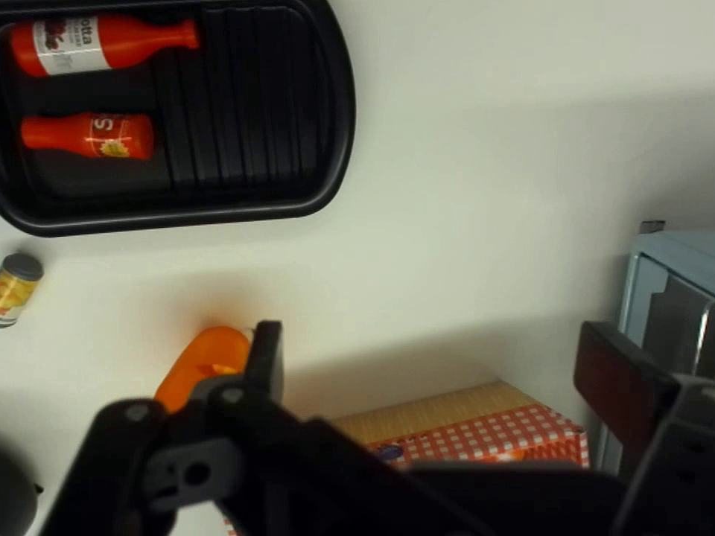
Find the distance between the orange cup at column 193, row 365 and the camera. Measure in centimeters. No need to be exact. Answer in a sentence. The range from the camera to the orange cup at column 193, row 365 is 39 cm.
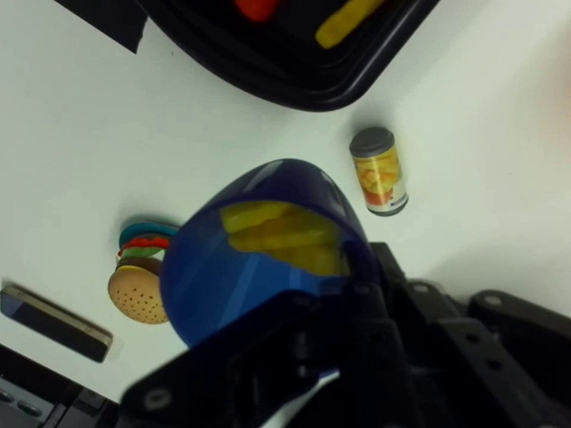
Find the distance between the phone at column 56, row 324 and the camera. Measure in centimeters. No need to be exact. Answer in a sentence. The range from the camera to the phone at column 56, row 324 is 54 cm.
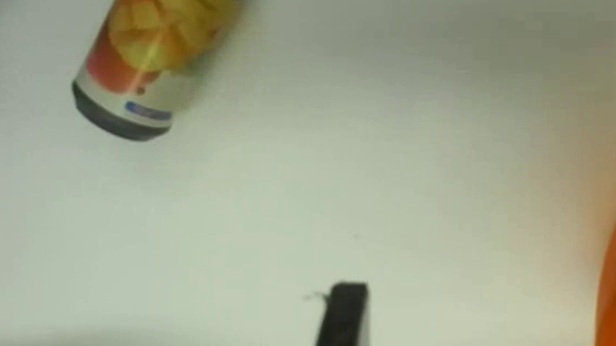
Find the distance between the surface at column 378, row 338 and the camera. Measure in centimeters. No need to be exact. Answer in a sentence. The range from the camera to the surface at column 378, row 338 is 25 cm.
